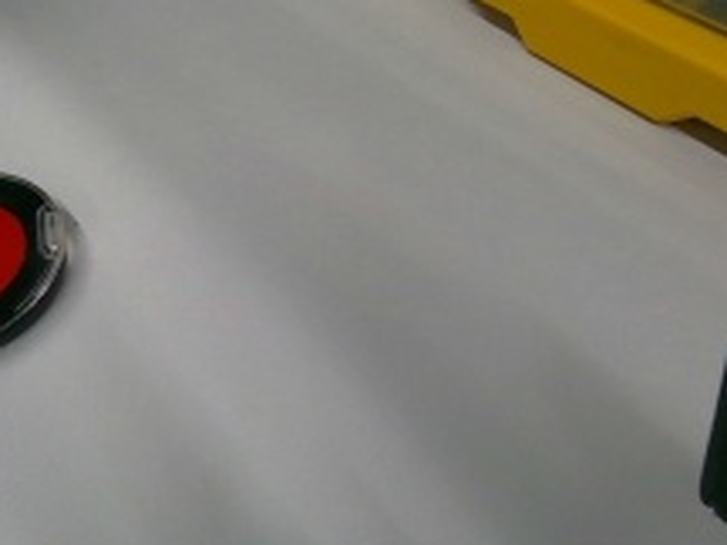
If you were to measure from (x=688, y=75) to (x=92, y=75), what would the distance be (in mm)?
179

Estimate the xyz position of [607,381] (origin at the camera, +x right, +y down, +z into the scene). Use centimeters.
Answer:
(5.4, 2.5, 17.0)

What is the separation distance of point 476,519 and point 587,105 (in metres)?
0.135

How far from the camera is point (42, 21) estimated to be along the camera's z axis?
25.8 cm

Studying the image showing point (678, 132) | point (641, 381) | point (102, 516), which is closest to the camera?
point (102, 516)

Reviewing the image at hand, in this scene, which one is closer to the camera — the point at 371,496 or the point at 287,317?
the point at 371,496

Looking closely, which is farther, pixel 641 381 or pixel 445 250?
pixel 445 250

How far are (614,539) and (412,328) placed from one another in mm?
62

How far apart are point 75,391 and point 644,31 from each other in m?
0.178

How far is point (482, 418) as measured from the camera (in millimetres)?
163

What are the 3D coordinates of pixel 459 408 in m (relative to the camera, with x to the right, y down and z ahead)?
(0.021, 0.030, 0.165)

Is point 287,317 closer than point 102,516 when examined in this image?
No

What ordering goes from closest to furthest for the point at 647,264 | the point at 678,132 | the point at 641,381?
the point at 641,381 → the point at 647,264 → the point at 678,132

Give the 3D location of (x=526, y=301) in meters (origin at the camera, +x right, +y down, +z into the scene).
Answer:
(0.039, 0.007, 0.183)

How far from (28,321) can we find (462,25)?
0.557 feet

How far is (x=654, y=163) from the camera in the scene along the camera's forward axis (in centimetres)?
21.4

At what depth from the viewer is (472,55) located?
0.798 ft

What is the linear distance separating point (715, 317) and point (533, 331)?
42mm

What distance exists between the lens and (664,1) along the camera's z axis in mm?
217

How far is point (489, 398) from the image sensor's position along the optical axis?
6.55 inches

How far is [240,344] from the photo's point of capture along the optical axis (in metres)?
0.173

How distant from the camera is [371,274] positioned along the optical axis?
0.188m

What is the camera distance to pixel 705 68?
20.4cm
